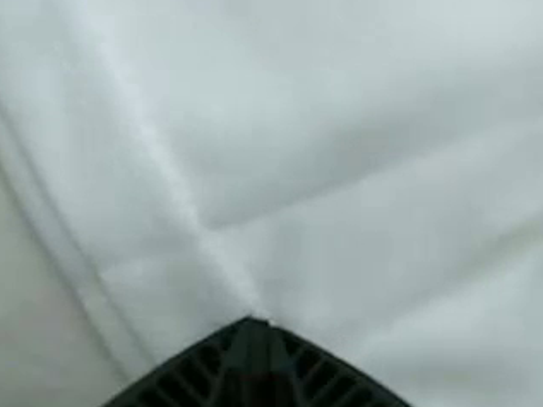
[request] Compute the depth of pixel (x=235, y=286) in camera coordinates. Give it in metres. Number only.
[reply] 0.128
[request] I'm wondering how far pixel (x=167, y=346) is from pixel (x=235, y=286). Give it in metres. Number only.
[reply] 0.015
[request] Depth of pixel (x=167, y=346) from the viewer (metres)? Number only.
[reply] 0.129
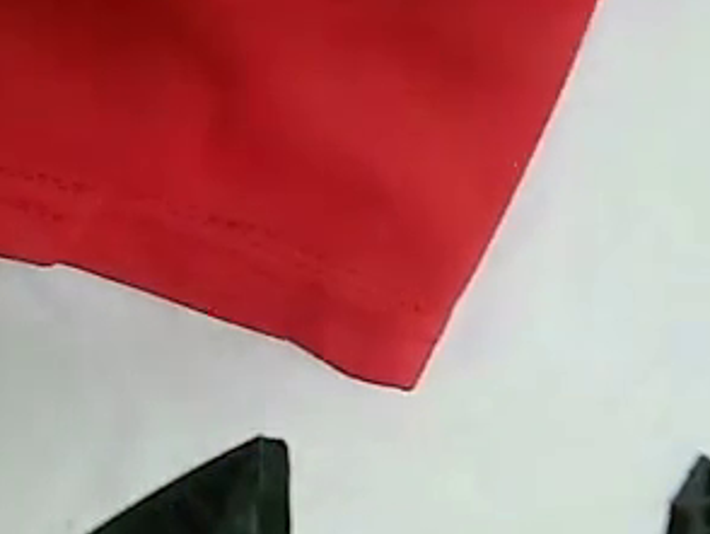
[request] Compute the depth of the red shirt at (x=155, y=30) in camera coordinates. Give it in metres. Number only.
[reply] 0.168
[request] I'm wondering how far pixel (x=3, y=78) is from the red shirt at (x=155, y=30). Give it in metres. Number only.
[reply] 0.025
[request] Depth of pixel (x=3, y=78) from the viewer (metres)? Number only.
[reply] 0.171
